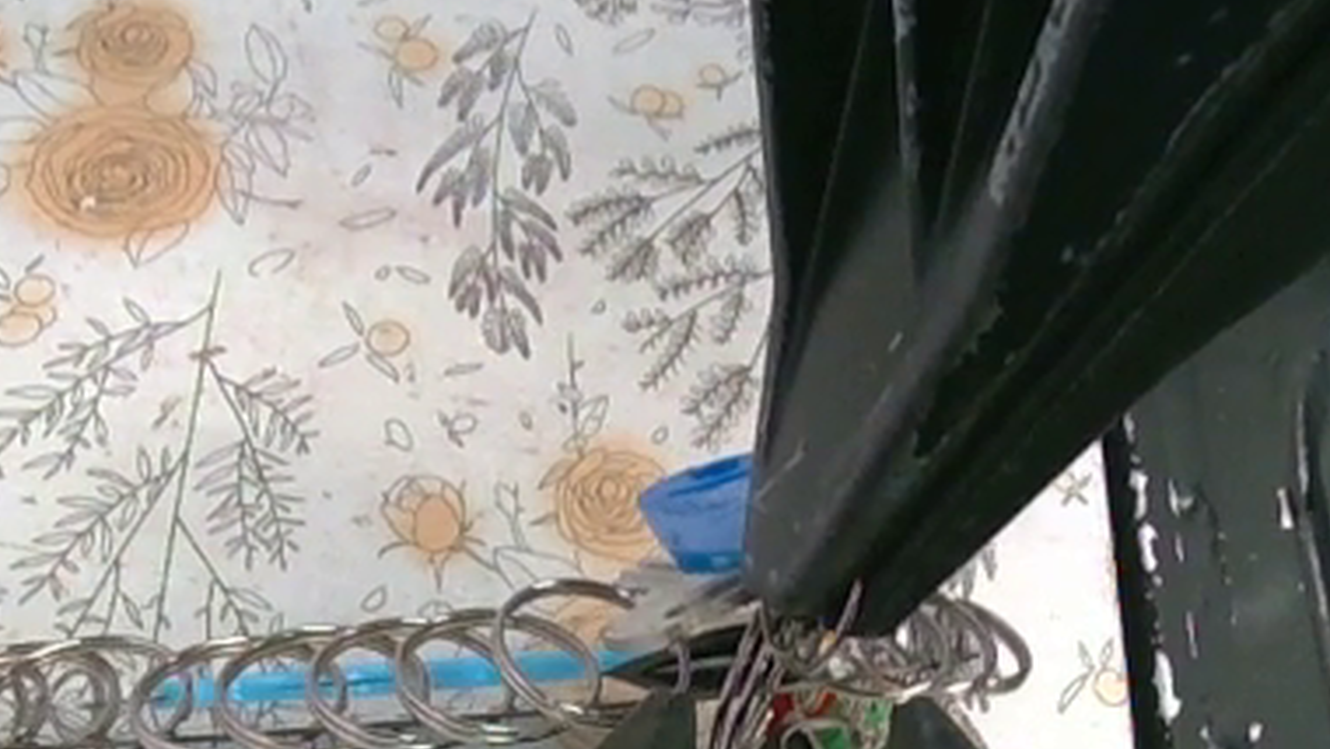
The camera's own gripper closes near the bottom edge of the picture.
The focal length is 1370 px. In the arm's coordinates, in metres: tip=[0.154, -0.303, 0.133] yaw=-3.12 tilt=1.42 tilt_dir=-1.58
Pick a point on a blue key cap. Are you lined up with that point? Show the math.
Blue key cap: pixel (705, 509)
Going straight down, the gripper lands at: (782, 719)
Gap right in the picture ≈ -0.011 m
Gap up in the picture ≈ 0.015 m
Picture right, in the arm's axes = (cos(yaw), sin(yaw)) = (cos(-3.12), sin(-3.12)) = (-1.000, -0.022)
Picture up, in the arm's axes = (-sin(yaw), cos(yaw)) = (0.022, -1.000)
Move = gap right × picture right + gap up × picture up = -0.011 × (-1.000, -0.022) + 0.015 × (0.022, -1.000) = (0.011, -0.015) m
New position = tip + move = (0.154, -0.303) + (0.011, -0.015) = (0.165, -0.318) m
Length of the move = √(0.011² + (-0.015)²) = 0.019 m
Lined up (within 0.02 m)? 0.019 < 0.02, so yes
